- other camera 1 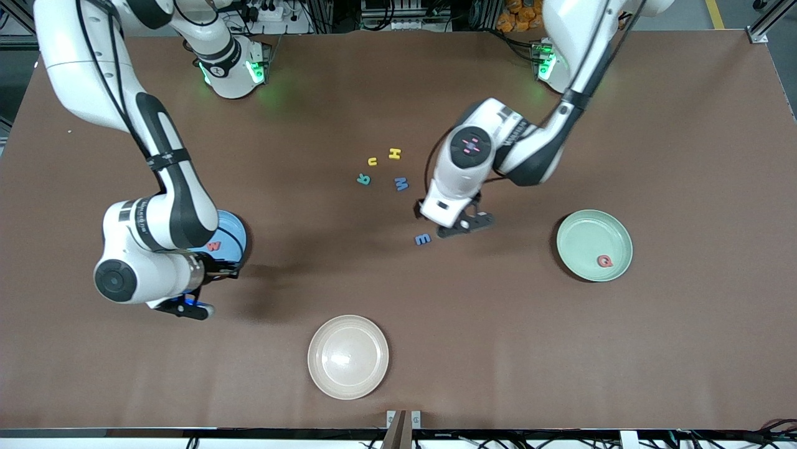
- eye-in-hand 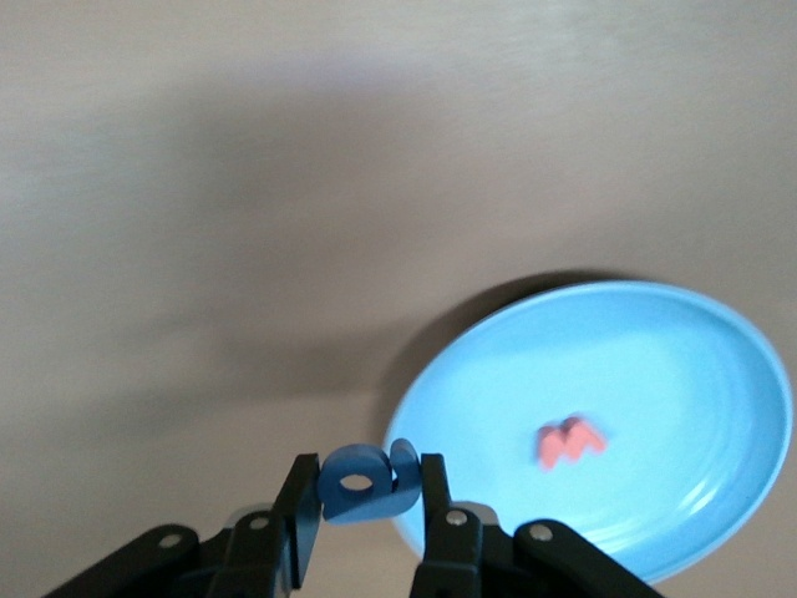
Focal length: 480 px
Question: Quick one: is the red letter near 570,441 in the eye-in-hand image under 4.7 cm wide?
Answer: Yes.

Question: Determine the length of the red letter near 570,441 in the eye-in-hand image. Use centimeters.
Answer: 3.2

